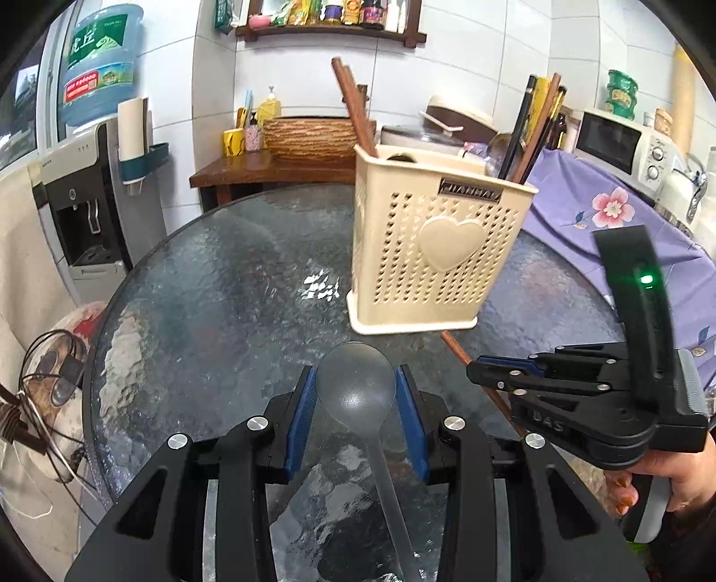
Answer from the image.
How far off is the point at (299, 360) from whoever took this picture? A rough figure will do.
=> Looks like 225 mm.
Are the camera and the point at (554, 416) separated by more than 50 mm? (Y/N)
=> Y
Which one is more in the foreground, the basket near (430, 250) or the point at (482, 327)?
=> I'd say the basket near (430, 250).
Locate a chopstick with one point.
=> (456, 351)
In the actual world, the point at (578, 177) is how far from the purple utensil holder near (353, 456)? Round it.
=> I can't spot any purple utensil holder.
